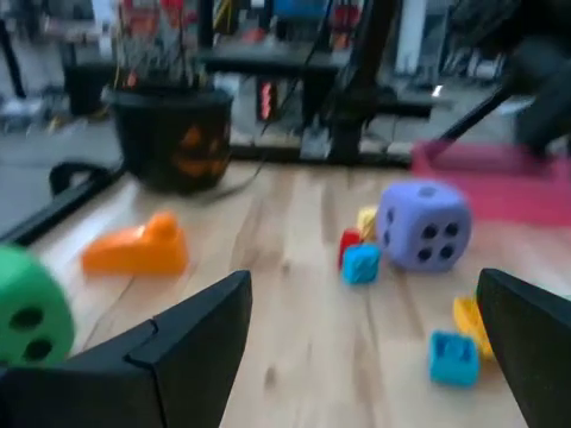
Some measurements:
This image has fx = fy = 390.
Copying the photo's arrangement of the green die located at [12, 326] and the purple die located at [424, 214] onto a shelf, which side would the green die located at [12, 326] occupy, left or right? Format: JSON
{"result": "left"}
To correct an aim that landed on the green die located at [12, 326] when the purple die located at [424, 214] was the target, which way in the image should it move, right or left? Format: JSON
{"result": "right"}
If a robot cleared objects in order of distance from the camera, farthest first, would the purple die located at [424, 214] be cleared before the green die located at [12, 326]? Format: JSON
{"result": "yes"}
